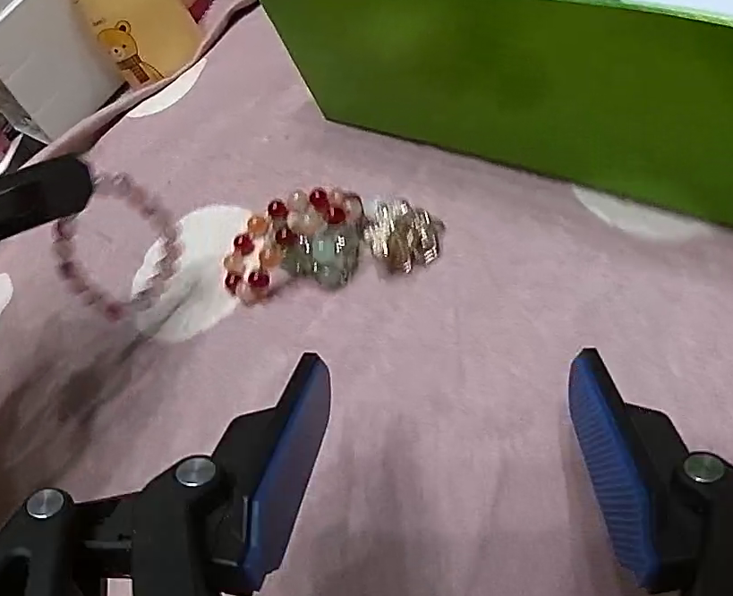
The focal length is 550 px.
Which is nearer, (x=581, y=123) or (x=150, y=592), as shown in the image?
(x=150, y=592)

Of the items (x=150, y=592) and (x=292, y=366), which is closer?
(x=150, y=592)

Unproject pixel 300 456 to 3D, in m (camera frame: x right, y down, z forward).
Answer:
(-0.013, 0.031, 0.104)

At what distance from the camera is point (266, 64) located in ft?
1.012

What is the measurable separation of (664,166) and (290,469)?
12.6 cm

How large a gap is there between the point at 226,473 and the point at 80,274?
0.226 m

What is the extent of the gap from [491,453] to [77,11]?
42.1cm

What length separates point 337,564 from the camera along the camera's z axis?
13.9 cm

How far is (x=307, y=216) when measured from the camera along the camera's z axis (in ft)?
0.618

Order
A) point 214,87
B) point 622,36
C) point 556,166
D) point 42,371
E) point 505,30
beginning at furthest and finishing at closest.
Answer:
point 214,87 → point 42,371 → point 556,166 → point 505,30 → point 622,36

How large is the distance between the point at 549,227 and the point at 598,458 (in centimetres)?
9.3

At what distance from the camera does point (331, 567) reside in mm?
139

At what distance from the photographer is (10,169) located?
43.0 centimetres

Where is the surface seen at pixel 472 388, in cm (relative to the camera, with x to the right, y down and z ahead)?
(2.9, 2.6, 15.2)

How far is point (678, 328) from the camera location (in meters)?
0.134

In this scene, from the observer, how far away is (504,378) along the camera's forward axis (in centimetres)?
14.9

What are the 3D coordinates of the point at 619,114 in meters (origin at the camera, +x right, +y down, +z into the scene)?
(0.068, -0.049, 0.132)

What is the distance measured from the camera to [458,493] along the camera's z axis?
0.451 ft

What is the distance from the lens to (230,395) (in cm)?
18.5

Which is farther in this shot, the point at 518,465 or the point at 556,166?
the point at 556,166

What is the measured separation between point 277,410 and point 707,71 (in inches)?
4.71

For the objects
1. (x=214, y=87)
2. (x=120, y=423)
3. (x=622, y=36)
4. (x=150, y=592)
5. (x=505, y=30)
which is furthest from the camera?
(x=214, y=87)

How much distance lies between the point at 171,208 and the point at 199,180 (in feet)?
0.066
